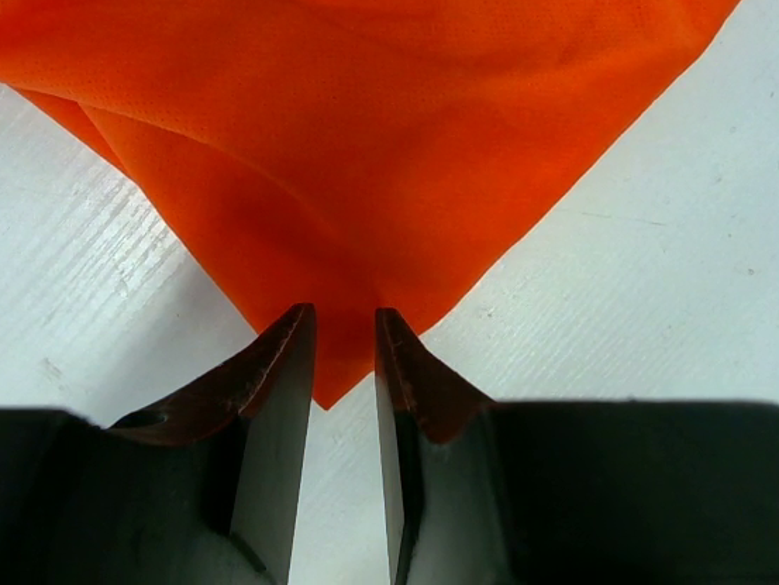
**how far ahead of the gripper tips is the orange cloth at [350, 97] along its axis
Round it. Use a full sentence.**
Projected onto the approach axis, the distance from the fingertips to the orange cloth at [350, 97] comes to 5 centimetres.

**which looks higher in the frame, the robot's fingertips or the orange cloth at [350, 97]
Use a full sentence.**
In the frame, the orange cloth at [350, 97] appears higher than the robot's fingertips.

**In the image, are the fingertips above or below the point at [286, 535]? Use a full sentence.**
The fingertips appear above the point at [286, 535] in the image.

